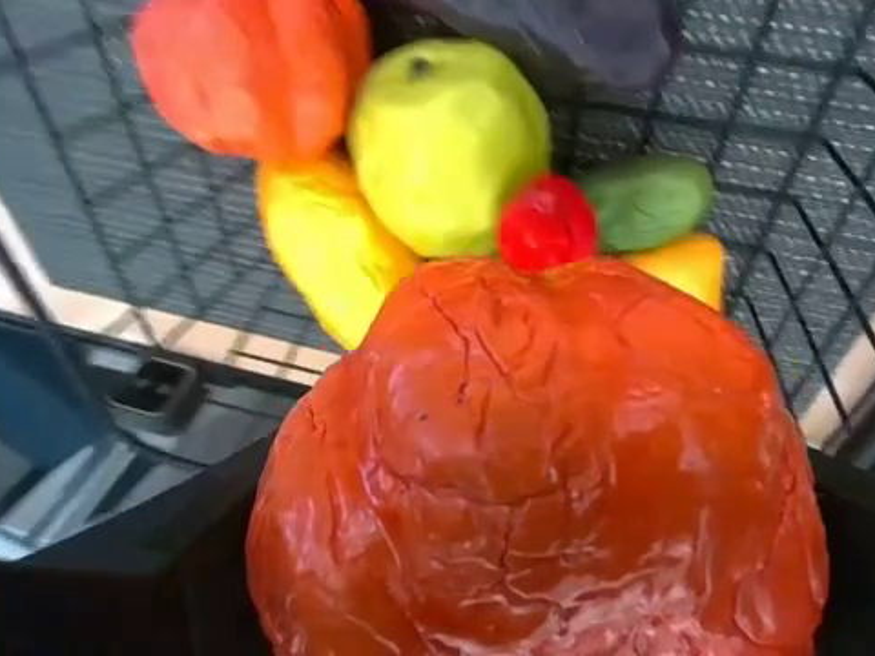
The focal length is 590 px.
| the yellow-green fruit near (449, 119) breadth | 0.062 metres |
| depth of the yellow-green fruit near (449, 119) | 0.180 metres |
